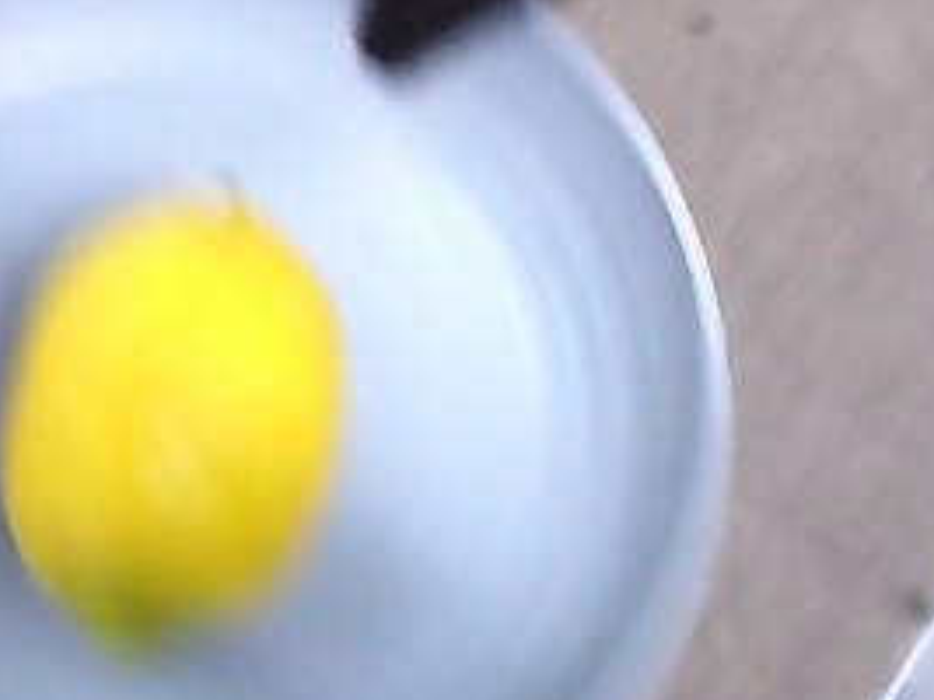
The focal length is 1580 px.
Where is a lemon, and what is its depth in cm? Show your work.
Position in the image: (180, 369)
Endpoints: (169, 197), (169, 635)
Size in pixels = 635 − 197 = 438 px
True size ≈ 7.3 cm
Distance = focal length × true size ÷ size in pixels = 1580 × 7.3 ÷ 438 = 26.3 cm
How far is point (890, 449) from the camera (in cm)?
39.2
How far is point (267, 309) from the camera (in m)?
0.251
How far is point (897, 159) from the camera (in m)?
0.411
